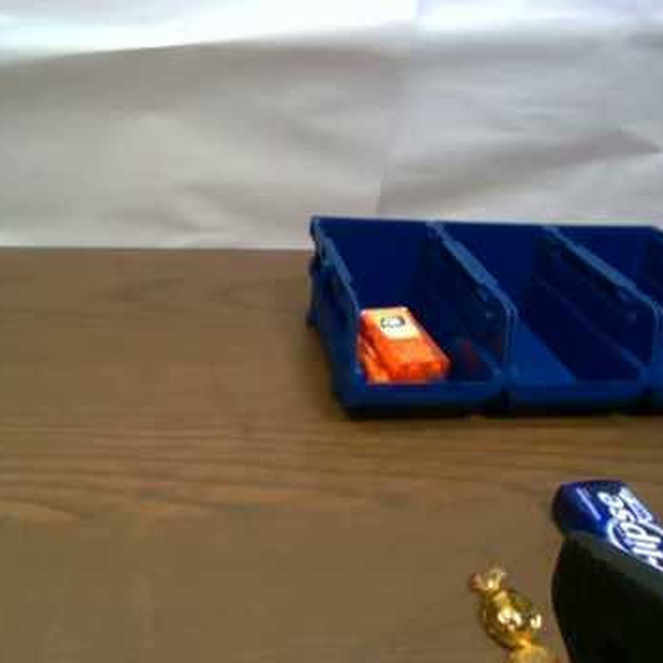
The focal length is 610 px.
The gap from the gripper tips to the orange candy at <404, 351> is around 31.2cm.
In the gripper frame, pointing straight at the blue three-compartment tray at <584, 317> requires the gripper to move down.
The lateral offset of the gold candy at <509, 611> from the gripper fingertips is 11.1cm to the right.
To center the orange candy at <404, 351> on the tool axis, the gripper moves 8.2cm to the right and 10.6cm down.
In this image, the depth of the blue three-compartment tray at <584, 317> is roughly 44.3cm.
